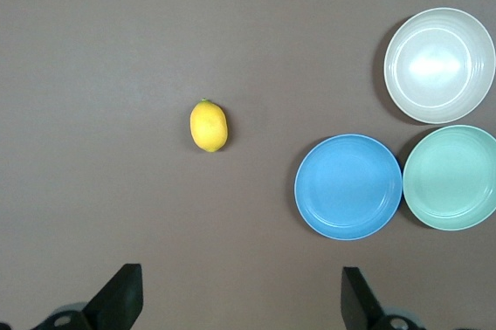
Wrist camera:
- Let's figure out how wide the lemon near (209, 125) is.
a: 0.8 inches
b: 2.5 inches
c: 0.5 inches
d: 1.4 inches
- b
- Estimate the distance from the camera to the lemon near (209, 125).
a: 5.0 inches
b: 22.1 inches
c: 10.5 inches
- b
